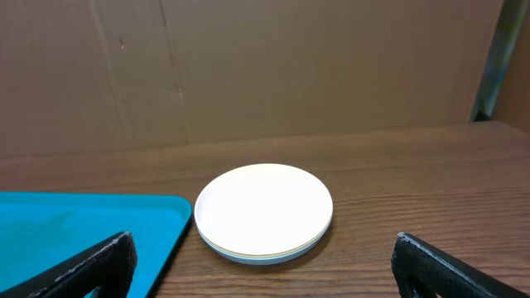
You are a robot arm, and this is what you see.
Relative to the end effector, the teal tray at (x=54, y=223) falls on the left.
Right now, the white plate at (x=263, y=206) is 0.298 metres from the gripper tips.
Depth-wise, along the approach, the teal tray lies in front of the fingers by 0.244 metres.
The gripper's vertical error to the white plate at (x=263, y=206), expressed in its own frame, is 0.167 metres down.
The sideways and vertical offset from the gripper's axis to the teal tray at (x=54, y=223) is 0.317 metres left and 0.200 metres down.
